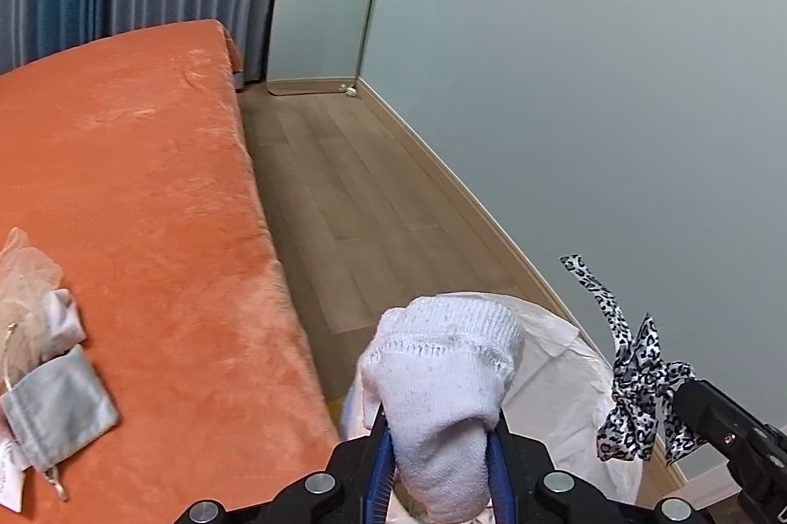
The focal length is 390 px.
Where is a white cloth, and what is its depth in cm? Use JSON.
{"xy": [442, 359], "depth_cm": 10.5}
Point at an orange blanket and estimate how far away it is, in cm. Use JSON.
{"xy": [207, 405], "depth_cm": 25.1}
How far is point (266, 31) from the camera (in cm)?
139.9
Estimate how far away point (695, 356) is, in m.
0.776
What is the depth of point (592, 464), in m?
0.326
